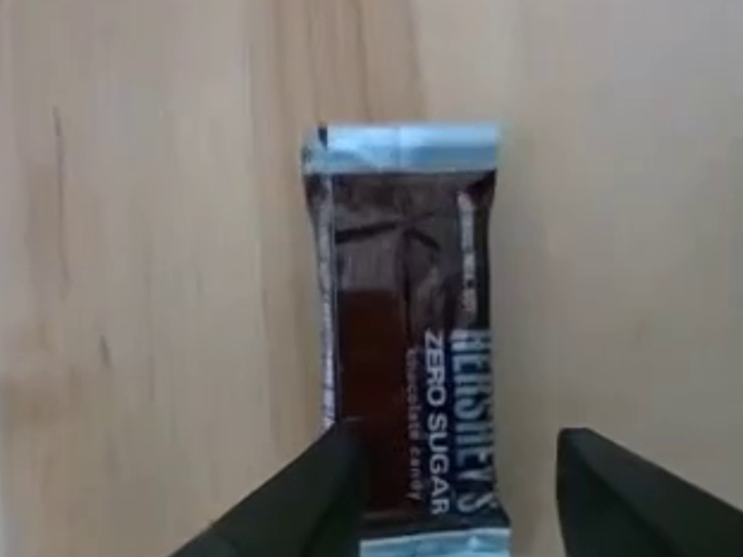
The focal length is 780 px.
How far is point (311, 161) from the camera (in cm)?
12.2
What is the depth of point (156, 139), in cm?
12.6
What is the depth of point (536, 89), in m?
0.13
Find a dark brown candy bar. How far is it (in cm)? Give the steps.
Location: (397, 175)
Edges: (324, 361), (491, 356)
Span in the image = sqrt((491 - 324)^2 + (361 - 356)^2) = 167 px
Real span: about 2.6 cm
Depth = focal length * real span / span in the image = 780 * 2.6 / 167 = 12.1 cm
